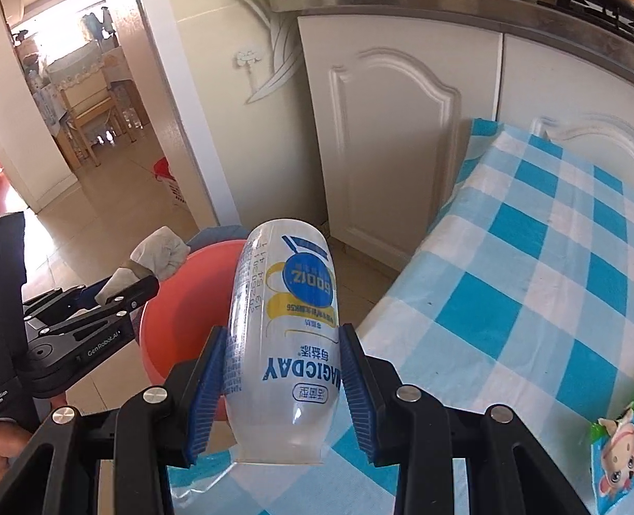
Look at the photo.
Give the depth of the spot at (265, 237) relative to the camera. (Unit: meters) 0.123
Using depth, how far is the spot at (423, 262) from the spot at (63, 137)? (Unit: meters) 2.606
What's the z-distance of the spot at (279, 471) from the camera? (Unit: meters) 0.156
The spot at (382, 57) is how far from the camera? (Unit: meters) 0.472
From this vantage point, how far off is the spot at (127, 331)? (Unit: meters) 0.173
